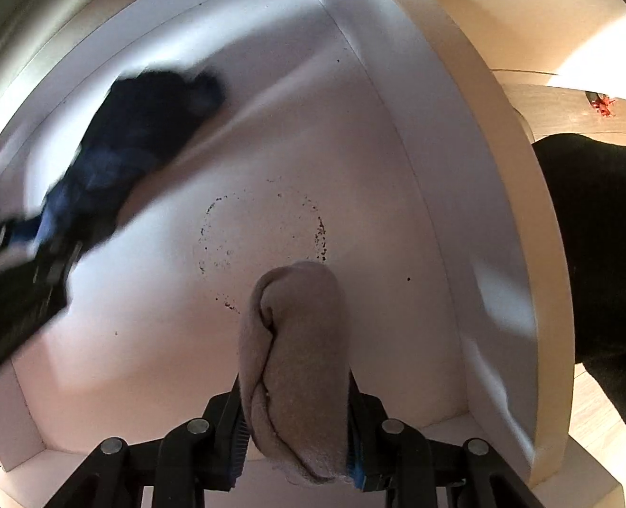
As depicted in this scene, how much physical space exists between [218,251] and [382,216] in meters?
0.091

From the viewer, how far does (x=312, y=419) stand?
6.9 cm

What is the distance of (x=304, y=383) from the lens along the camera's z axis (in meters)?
0.074

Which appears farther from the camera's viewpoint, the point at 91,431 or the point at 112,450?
the point at 91,431

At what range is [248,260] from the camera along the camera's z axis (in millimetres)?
154

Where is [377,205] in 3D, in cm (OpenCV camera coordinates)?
(3.3, -2.6, 14.8)

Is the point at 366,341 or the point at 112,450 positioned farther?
the point at 366,341

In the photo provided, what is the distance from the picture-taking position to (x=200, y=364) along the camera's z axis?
155mm

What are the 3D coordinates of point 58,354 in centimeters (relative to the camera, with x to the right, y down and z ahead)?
(-22.3, 8.0, 17.0)

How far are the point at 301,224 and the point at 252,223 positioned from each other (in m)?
0.027

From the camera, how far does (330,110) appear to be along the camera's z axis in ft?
0.504

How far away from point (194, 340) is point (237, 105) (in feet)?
0.477

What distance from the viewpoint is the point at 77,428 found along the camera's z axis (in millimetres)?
165

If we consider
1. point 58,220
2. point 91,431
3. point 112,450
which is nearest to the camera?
point 112,450

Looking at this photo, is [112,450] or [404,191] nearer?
[112,450]

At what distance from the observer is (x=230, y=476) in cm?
5.7

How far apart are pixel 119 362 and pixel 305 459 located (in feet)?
0.546

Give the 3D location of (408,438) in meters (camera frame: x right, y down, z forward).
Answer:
(0.028, 0.050, 0.065)

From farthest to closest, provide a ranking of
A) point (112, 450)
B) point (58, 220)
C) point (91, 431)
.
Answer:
point (91, 431) > point (58, 220) > point (112, 450)

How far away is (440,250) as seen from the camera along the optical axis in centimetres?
14.2

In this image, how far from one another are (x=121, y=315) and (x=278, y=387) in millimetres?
148

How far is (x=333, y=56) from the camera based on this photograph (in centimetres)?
15.6

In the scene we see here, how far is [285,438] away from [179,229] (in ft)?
0.440
